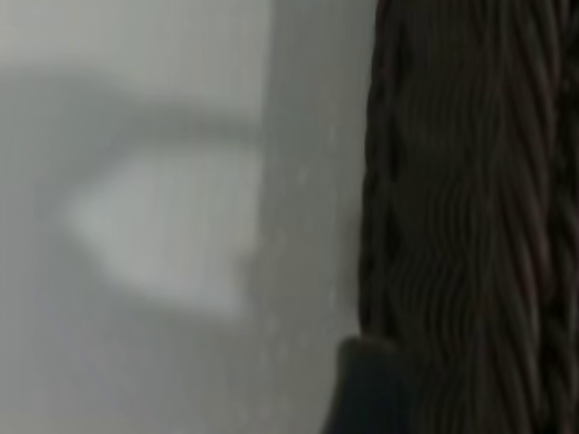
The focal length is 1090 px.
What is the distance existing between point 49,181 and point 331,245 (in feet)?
0.238

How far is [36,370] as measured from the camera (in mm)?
259

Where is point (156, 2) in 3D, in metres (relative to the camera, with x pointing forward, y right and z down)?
(0.269, -0.033, -0.053)

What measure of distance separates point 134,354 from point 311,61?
0.086m

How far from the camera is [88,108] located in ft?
0.865

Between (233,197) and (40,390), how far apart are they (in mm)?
65

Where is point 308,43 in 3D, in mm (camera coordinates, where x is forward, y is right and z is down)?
(280, 5, -45)

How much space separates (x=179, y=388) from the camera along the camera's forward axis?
26.9 cm

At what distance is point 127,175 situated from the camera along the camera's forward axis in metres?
0.266

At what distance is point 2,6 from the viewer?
259mm

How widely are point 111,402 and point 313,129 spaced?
84mm

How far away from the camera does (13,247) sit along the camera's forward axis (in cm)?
25.8

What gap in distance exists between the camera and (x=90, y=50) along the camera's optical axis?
26.4cm

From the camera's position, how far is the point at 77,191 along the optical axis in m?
0.263

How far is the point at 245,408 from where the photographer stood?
27.3cm

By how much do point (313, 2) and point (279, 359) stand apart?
92 millimetres

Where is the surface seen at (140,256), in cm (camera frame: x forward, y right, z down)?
(26.7, -3.6, 1.0)

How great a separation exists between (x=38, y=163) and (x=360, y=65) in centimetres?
8.6
